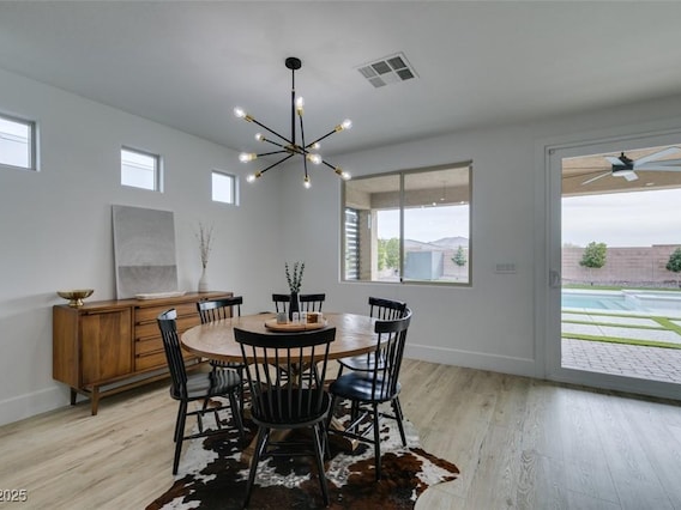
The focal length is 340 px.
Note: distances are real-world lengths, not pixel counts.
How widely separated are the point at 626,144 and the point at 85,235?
5420 mm

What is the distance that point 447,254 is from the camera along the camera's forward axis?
435 centimetres

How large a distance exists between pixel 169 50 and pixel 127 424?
2911 mm

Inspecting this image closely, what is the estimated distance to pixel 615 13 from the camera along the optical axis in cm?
212

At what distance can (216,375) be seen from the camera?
2.44m

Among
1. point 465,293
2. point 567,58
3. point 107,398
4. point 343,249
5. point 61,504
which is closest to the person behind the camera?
point 61,504

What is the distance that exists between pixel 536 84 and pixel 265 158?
146 inches

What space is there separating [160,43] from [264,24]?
32.2 inches

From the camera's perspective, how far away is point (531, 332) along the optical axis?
375 centimetres

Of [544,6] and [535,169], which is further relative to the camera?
[535,169]

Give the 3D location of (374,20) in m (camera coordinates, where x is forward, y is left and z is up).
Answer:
(2.20, -0.22, 1.53)

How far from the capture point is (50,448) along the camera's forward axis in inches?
93.7

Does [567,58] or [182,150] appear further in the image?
[182,150]

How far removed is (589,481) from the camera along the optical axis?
6.51ft

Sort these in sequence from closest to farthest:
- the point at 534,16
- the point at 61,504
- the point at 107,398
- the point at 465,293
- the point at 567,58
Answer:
the point at 61,504 → the point at 534,16 → the point at 567,58 → the point at 107,398 → the point at 465,293

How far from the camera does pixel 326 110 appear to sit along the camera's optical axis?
351 cm

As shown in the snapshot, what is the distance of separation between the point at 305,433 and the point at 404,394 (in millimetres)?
1257

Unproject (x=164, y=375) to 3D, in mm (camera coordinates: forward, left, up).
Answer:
(3514, 1821, -1251)

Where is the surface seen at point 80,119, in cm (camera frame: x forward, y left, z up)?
(325, 248, 130)

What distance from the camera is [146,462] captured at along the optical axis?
2.19 metres

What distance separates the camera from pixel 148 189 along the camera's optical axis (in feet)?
12.5

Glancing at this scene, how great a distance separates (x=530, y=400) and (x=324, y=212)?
3501 mm

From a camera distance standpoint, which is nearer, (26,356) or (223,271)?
(26,356)
